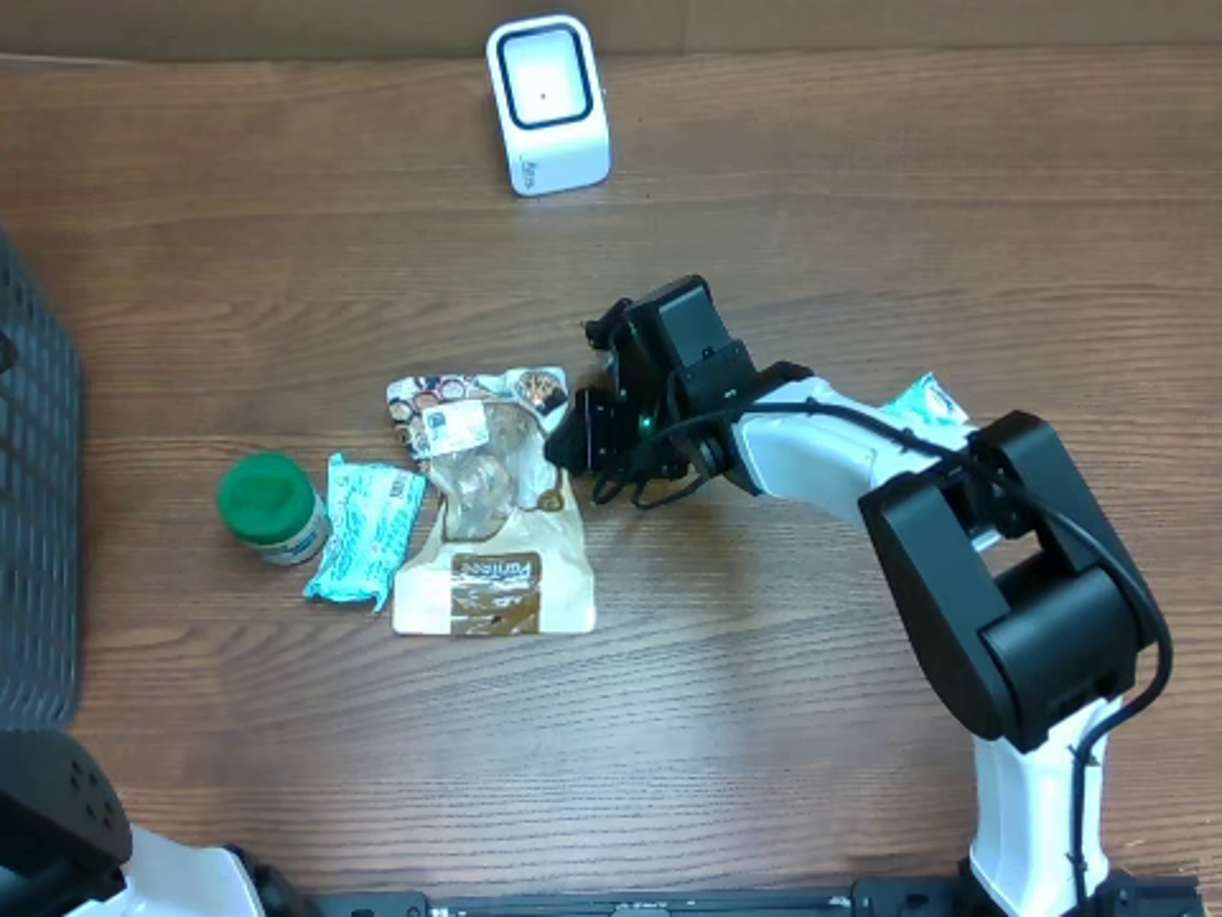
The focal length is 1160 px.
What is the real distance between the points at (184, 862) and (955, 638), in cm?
41.8
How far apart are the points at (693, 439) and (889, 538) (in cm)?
22.8
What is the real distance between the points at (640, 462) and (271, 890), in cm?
37.9
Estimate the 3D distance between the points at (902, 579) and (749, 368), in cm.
27.7
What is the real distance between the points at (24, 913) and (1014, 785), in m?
0.455
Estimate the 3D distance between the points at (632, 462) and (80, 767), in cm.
46.8
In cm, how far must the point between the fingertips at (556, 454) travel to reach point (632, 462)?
11.1
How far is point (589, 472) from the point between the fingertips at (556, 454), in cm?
11.2
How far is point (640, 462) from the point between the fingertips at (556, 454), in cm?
11.8
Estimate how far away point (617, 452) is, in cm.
86.3
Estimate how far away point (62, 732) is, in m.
0.486
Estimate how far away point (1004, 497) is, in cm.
55.8
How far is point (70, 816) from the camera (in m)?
0.442
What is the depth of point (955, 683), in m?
0.534
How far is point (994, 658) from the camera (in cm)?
50.6
